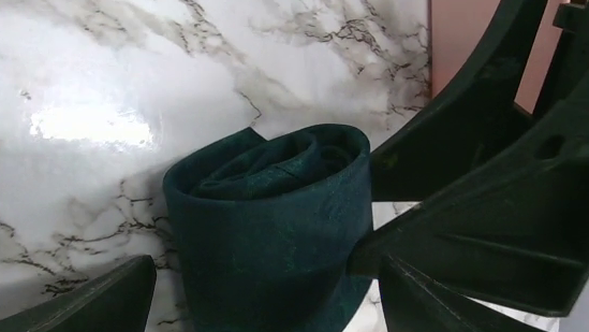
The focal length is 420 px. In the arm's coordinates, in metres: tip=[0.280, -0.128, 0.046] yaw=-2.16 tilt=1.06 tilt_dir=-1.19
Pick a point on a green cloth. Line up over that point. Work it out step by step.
Green cloth: at (269, 216)
Where the gripper would land: (262, 266)
Offset right in the image: about -0.012 m
Offset up in the image: about 0.020 m
Image right, in the arm's axes = (cos(yaw), sin(yaw)) = (cos(-2.16), sin(-2.16)) = (-0.556, -0.831)
Image up, in the arm's axes = (-sin(yaw), cos(yaw)) = (0.831, -0.556)
Move = offset right * image right + offset up * image up = -0.012 * (-0.556, -0.831) + 0.020 * (0.831, -0.556) = (0.023, -0.001) m
New position = tip + move = (0.280, -0.128) + (0.023, -0.001) = (0.303, -0.129) m
Length of the move = sqrt(0.023^2 + (-0.001)^2) = 0.023 m
Lined up already (within 0.02 m)? 0.023 >= 0.02, so no
